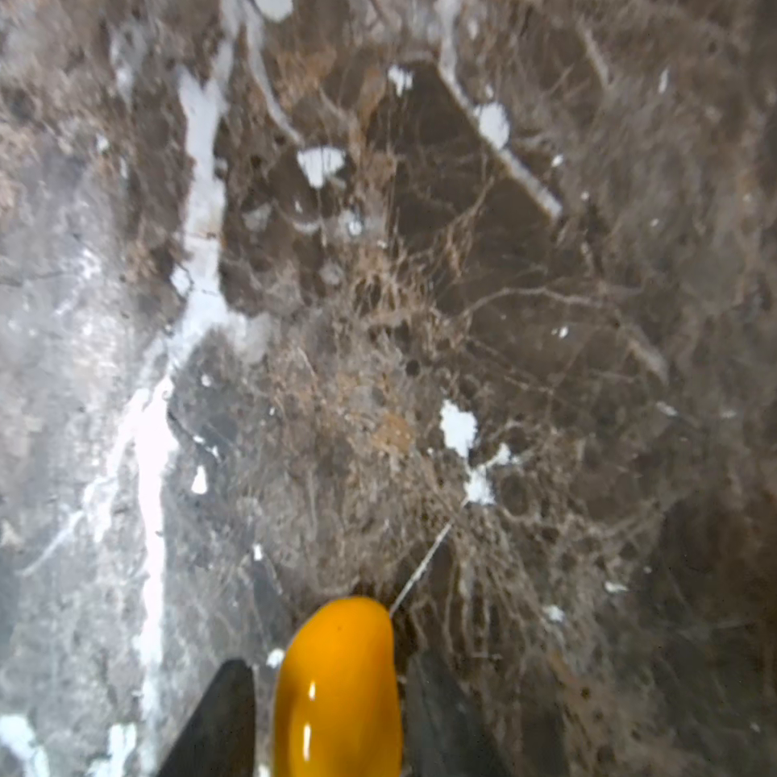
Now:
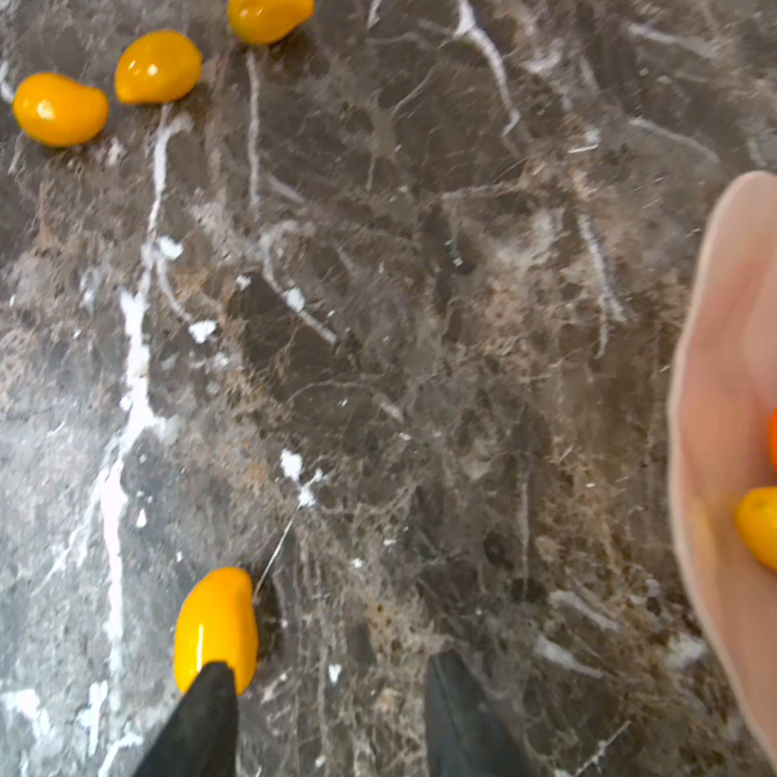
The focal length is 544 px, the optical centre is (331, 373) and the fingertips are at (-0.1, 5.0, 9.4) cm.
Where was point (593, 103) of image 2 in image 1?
out of view
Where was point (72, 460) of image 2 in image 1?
[91, 367]
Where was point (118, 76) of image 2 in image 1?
out of view
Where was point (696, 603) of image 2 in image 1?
out of view
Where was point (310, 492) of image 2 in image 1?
[487, 481]
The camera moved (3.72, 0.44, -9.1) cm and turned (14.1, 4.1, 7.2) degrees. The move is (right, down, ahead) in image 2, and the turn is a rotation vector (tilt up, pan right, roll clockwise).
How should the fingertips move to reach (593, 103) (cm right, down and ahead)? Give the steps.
Match in image 1: out of view, so can't triangulate
Depth by eye: about 25.2 cm
Right of the camera: about 12.2 cm
Down from the camera: about -11.7 cm
Offset = (right, down, depth) - fingertips = (12.2, -11.7, 25.2) - (-0.1, 5.0, 9.4) = (12.3, -16.7, 15.8) cm
Would the fingertips close on that exact spot? no
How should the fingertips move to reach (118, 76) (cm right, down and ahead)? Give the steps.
Match in image 1: out of view, so can't triangulate
Depth by eye: about 24.0 cm
Right of the camera: about -9.4 cm
Down from the camera: about -12.3 cm
Offset = (right, down, depth) - fingertips = (-9.4, -12.3, 24.0) - (-0.1, 5.0, 9.4) = (-9.3, -17.3, 14.6) cm
Would the fingertips close on that exact spot? no
